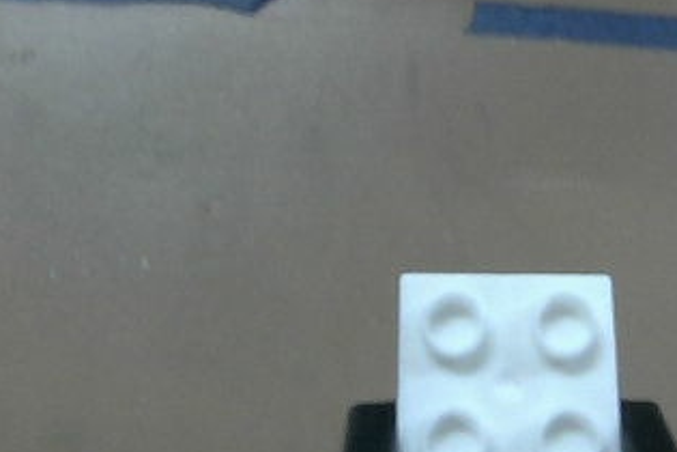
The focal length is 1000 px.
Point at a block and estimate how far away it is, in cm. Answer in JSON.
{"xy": [508, 407], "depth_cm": 14.2}
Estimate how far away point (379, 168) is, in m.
0.258
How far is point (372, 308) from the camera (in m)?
0.247
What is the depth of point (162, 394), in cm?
23.7
